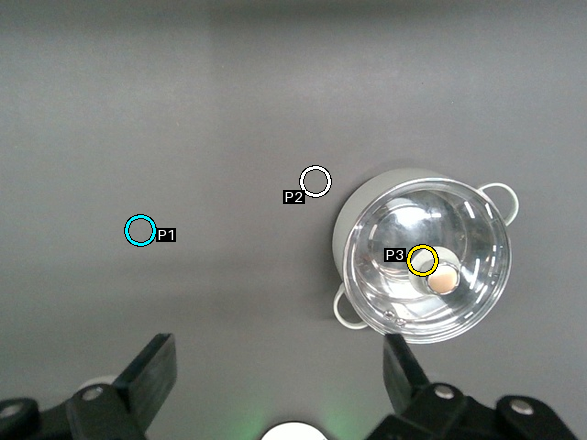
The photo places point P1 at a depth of 622 mm.
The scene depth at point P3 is 466 mm.
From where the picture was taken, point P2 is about 608 mm away.
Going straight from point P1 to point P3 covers 468 mm.
